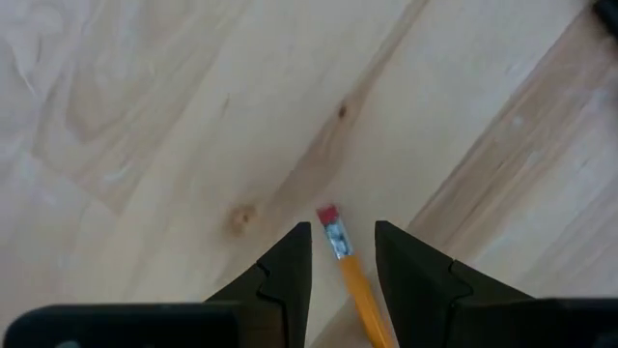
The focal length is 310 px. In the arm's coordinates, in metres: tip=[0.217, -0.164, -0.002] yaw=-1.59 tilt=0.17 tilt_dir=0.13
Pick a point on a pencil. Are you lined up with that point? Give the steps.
Pencil: at (350, 275)
Going straight down, the gripper lands at: (338, 220)
Error right in the image: about 0.005 m
Error up in the image: about -0.023 m
Image right, in the arm's axes = (cos(yaw), sin(yaw)) = (cos(-1.59), sin(-1.59)) = (-0.019, -1.000)
Image up, in the arm's axes = (-sin(yaw), cos(yaw)) = (1.000, -0.019)
Move = error right * image right + error up * image up = 0.005 * (-0.019, -1.000) + (-0.023) * (1.000, -0.019) = (-0.023, -0.005) m
Goal = tip + move = (0.217, -0.164) + (-0.023, -0.005) = (0.194, -0.169) m
Length of the move = sqrt((-0.023)^2 + (-0.005)^2) = 0.024 m
Lined up (within 0.02 m)? 0.024 >= 0.02, so no
